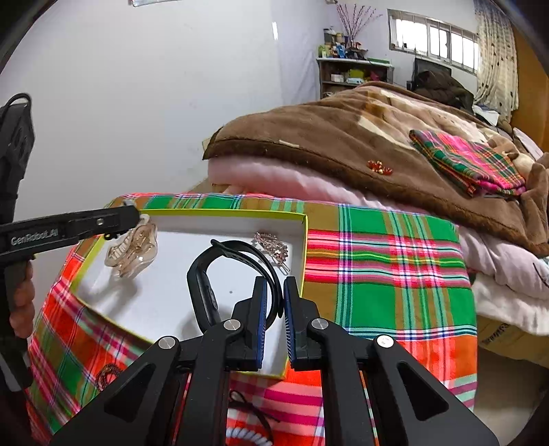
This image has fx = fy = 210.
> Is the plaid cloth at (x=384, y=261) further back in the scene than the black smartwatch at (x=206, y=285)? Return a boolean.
true
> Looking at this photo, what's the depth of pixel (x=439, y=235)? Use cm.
20 cm
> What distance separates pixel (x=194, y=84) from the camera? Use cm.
83 cm
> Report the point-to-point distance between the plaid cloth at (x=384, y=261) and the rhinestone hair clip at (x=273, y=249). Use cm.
12 cm
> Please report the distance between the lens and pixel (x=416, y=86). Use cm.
125 cm
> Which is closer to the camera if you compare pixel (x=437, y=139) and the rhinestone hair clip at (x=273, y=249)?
the rhinestone hair clip at (x=273, y=249)
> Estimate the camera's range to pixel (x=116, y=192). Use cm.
75 cm
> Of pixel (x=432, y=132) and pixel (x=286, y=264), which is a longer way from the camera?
pixel (x=432, y=132)
